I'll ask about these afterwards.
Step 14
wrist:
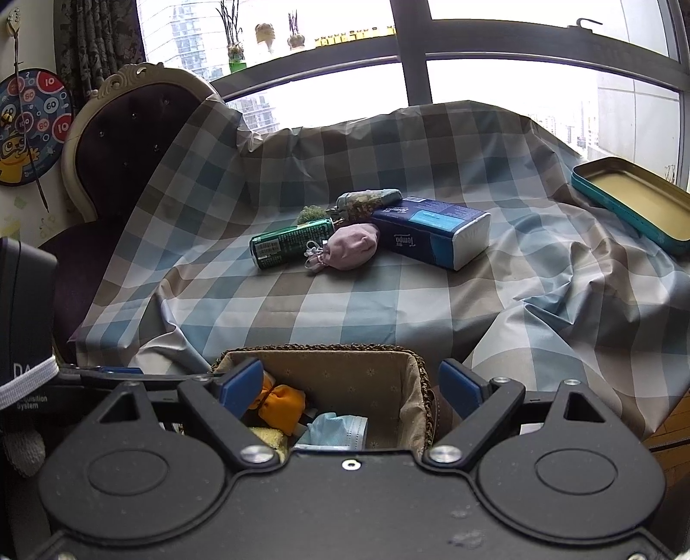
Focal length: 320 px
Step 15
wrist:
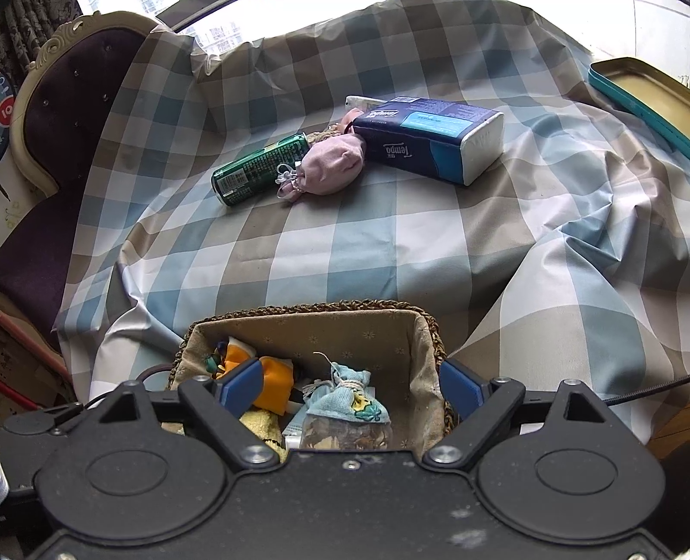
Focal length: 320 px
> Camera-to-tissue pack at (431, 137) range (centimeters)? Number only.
30.1
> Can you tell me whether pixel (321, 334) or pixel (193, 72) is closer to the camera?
pixel (321, 334)
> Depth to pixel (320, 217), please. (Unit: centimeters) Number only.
34.9
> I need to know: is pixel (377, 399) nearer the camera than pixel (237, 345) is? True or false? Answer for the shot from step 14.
True
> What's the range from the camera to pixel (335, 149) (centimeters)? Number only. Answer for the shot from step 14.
73.9
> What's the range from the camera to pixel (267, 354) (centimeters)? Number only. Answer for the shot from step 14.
35.4
